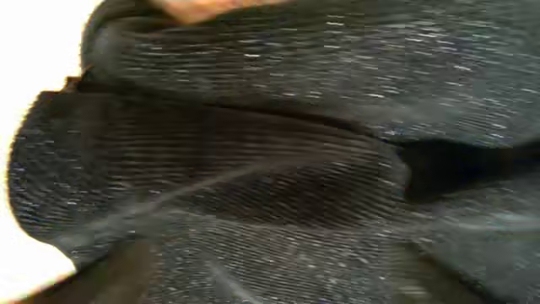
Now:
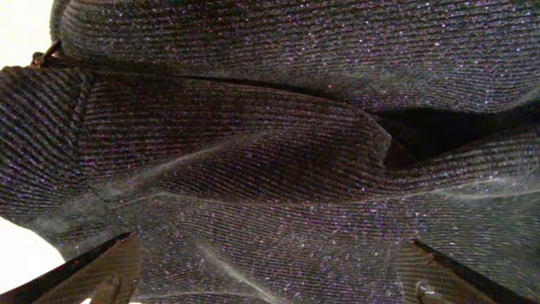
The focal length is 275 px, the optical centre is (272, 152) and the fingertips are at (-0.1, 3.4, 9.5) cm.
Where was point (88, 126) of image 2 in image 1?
[119, 152]
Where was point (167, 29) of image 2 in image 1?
[205, 61]
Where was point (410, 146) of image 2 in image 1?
[428, 181]
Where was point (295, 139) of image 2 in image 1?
[317, 169]
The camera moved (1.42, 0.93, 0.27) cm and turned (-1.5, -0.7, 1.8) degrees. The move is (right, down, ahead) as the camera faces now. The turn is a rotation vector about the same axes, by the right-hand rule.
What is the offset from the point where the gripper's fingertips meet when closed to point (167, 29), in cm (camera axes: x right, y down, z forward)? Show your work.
Same point in image 1: (205, 61)
Lens distortion: small
Without the rotation = (205, 61) rotated by (1.5, 0.7, -1.8) degrees = (205, 55)
Shift in x = 205 − 167 = 38 px
Pixels from centre = 205 − 272 = -67 px
Depth = (focal length × move right − pixels from centre × move ahead) ÷ shift = (275 × 1.42 − (-67) × 0.27) ÷ 38 = (390.5 − (-18.09)) ÷ 38 = 408.59 ÷ 38 = 10.8 cm
Right of the camera = (x − centre x) × depth ÷ focal length = (167 − 272) × 10.8 ÷ 275 = -4.1 cm
Down from the camera = (y − centre y) × depth ÷ focal length = (29 − 152) × 10.8 ÷ 275 = -4.8 cm
From the fingertips = (right, down, depth) − fingertips = (-4.1, -4.8, 10.8) − (-0.1, 3.4, 9.5) = (-4.0, -8.2, 1.3) cm
Is that point where the fingertips would close? no
